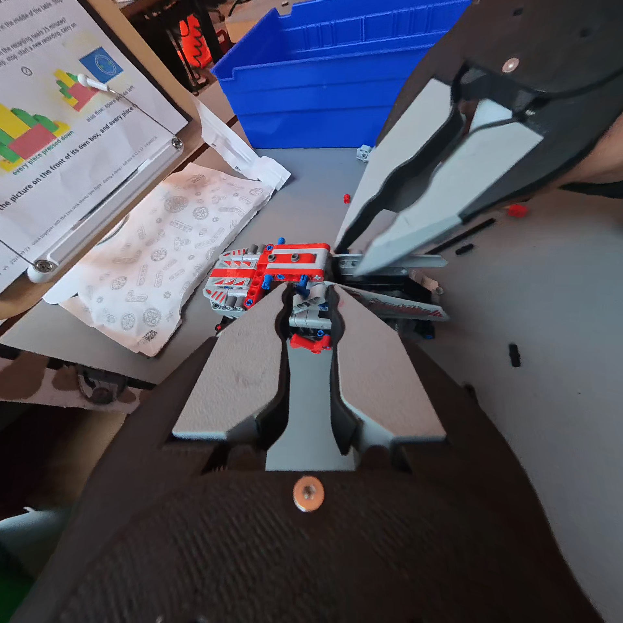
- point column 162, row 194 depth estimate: 33.9 centimetres
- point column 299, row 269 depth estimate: 16.0 centimetres
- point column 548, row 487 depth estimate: 15.7 centimetres
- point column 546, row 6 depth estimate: 10.6 centimetres
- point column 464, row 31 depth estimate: 12.6 centimetres
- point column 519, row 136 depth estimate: 11.2 centimetres
